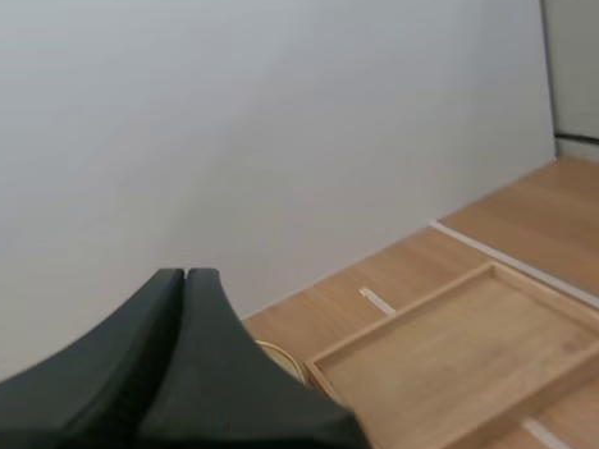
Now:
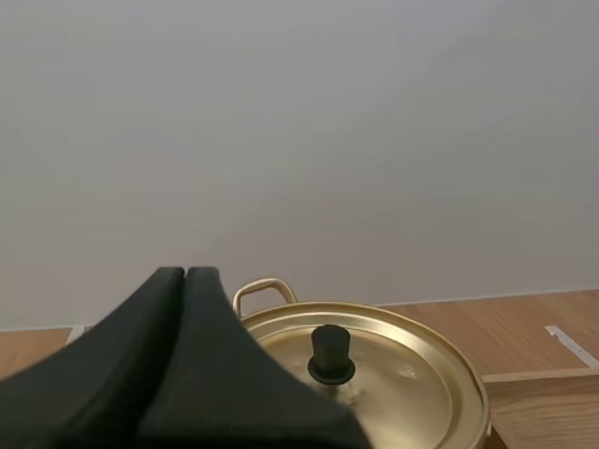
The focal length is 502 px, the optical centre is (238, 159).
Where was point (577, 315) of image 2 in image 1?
[379, 271]
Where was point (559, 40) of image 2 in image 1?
[308, 93]
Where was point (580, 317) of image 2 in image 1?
[381, 273]
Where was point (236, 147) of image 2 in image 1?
[102, 250]
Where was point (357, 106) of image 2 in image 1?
[184, 188]
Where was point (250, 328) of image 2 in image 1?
hidden
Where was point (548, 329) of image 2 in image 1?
[361, 291]
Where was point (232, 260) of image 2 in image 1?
hidden
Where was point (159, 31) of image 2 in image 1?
[8, 190]
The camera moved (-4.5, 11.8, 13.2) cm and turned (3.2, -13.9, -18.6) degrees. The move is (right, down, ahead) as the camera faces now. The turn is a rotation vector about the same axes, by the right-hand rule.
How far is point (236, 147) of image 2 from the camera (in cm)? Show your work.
Match in image 1: (102, 250)
Lens distortion: small
With the camera's turn undone = (102, 250) rotated by (-3.2, 13.9, 18.6) degrees = (199, 247)
Disparity in y = 247 - 147 = 100 px
Pixels from centre = 247 - 159 = 88 px
Depth = (focal length × move down - pixels from centre × move ahead) / disparity = (502 × 11.8 - 88 × 13.2) / 100 = (5923.6 - 1161.6) / 100 = 4762 / 100 = 47.6 cm
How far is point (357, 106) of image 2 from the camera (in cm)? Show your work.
Match in image 1: (184, 188)
Lens distortion: small
With the camera's turn undone = (184, 188) rotated by (-3.2, 13.9, 18.6) degrees = (293, 217)
Disparity in y = 217 - 106 = 111 px
Pixels from centre = 217 - 159 = 58 px
Depth = (focal length × move down - pixels from centre × move ahead) / disparity = (502 × 11.8 - 58 × 13.2) / 111 = (5923.6 - 765.6) / 111 = 5158 / 111 = 46.5 cm
